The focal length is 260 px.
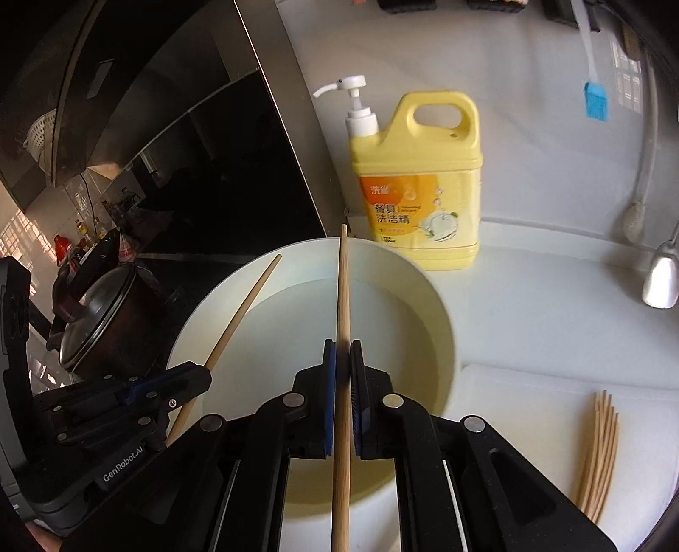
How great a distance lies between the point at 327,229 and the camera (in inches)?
14.15

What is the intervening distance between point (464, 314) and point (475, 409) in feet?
0.374

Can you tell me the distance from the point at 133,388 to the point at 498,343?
31.2 centimetres

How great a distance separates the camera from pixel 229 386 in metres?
0.259

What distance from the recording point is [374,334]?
26.0 centimetres

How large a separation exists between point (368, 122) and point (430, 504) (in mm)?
279

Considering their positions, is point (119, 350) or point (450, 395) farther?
point (119, 350)

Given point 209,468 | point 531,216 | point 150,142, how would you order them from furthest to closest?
point 150,142 > point 531,216 > point 209,468

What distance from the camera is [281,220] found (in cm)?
36.2

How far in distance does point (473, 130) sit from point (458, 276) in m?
0.181

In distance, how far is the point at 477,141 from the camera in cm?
19.3

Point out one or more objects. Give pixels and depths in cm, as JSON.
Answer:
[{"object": "counter", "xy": [552, 306], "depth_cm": 23.6}]

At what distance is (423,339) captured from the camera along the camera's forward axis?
241 millimetres

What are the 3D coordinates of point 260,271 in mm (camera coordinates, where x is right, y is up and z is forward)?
(-102, 24, 318)

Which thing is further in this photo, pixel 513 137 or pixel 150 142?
pixel 150 142

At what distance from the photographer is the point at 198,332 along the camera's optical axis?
27.9 centimetres

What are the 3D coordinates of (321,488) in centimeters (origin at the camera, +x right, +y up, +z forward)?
(-1.6, -16.2, 16.8)

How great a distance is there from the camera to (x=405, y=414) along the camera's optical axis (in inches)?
2.68
